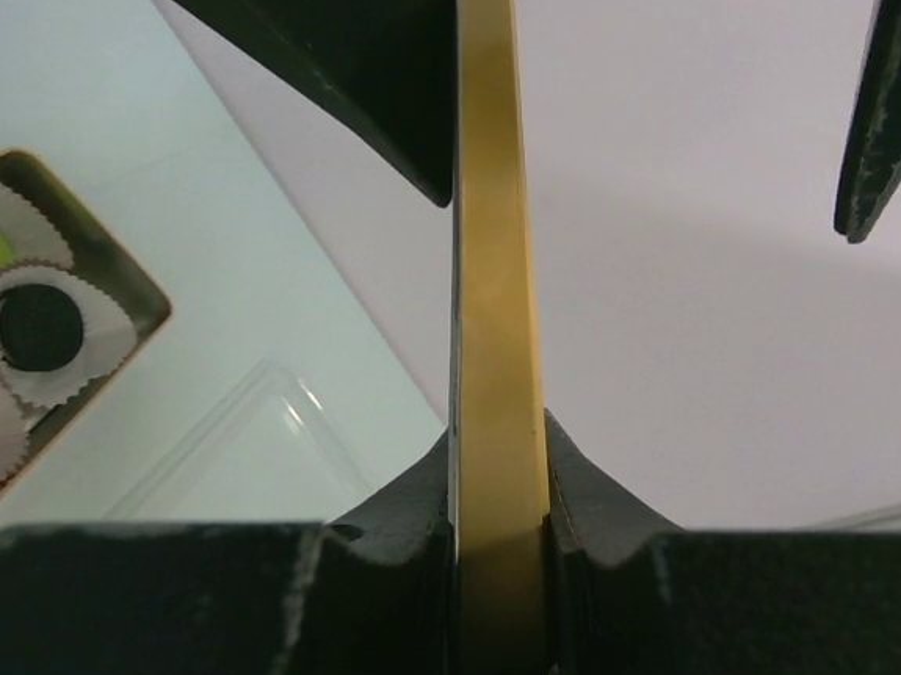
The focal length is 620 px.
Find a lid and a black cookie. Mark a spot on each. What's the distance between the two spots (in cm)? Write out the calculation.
Lid: pixel (499, 282), depth ≈ 9.1 cm
Black cookie: pixel (39, 329), depth ≈ 32.3 cm
Difference in the image plane ≈ 24.9 cm
Depth difference = 32.3 − 9.1 = 23.2 cm
Distance = √(difference in the image plane² + depth difference²) = √(24.9² + 23.2²) = 34.0 cm
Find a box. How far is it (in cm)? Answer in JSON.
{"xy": [110, 282], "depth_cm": 35.8}
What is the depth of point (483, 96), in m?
0.107
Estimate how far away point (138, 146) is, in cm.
45.5
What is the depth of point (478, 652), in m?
0.072
